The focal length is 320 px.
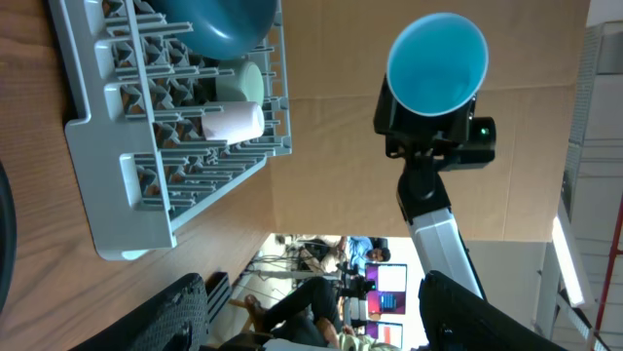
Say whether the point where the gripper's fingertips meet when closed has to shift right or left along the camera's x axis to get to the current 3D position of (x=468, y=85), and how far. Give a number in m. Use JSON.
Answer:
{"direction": "right", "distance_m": 0.133}

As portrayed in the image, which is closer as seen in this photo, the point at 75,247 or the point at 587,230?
the point at 75,247

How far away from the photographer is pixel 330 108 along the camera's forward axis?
2.833 feet

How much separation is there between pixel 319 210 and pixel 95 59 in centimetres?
72.6

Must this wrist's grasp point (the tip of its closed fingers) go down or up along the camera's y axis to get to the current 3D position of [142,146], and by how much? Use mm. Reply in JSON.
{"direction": "up", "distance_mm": 63}

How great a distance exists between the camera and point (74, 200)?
339 millimetres

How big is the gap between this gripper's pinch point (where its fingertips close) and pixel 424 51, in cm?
24.6

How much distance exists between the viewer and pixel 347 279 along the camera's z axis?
2362mm

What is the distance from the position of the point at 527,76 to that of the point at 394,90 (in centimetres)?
65.3

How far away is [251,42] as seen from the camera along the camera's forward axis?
485 mm

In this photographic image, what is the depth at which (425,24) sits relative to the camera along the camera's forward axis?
0.250m

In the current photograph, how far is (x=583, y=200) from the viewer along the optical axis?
8.958 ft

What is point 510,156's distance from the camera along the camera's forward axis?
2.615 feet

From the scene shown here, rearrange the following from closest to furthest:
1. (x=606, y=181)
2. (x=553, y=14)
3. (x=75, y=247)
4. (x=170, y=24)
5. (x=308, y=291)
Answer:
(x=75, y=247) → (x=170, y=24) → (x=553, y=14) → (x=308, y=291) → (x=606, y=181)

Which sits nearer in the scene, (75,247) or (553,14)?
(75,247)

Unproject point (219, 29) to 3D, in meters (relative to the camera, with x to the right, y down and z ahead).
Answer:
(-0.131, -0.203, 0.437)

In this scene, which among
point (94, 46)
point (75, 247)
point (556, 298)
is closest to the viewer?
point (94, 46)

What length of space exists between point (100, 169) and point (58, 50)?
0.127 meters

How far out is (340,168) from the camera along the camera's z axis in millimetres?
904

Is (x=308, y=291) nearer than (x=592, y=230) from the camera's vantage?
Yes

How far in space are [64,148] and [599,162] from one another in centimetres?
352.7

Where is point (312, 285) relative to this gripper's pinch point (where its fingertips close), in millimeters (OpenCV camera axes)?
(-5, 677, 1964)

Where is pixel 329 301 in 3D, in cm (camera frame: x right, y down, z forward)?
(10.0, 80.5, 202.2)

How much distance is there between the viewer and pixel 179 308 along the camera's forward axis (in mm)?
83

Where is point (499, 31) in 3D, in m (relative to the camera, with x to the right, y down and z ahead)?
(0.430, -0.333, 0.725)

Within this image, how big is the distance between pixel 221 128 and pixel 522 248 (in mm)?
3623

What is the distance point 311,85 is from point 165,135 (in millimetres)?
489
